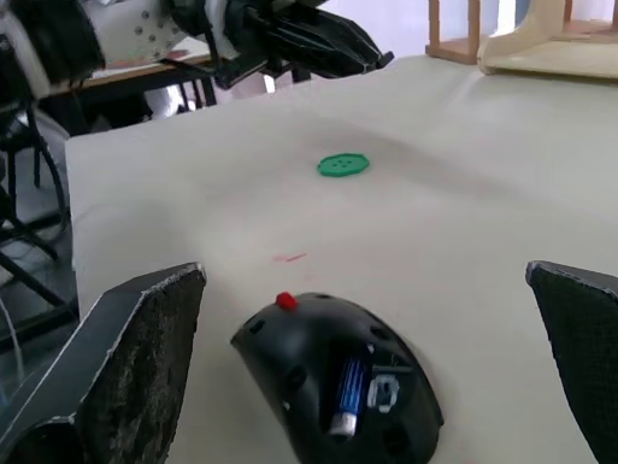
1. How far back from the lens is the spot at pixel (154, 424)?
Somewhere near 72 mm.
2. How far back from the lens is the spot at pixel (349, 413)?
Somewhere near 172 mm.
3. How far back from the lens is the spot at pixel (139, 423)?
Somewhere near 68 mm.
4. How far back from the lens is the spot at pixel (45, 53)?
Somewhere near 329 mm.
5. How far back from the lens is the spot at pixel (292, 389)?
Somewhere near 182 mm.
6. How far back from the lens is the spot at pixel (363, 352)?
Somewhere near 189 mm.
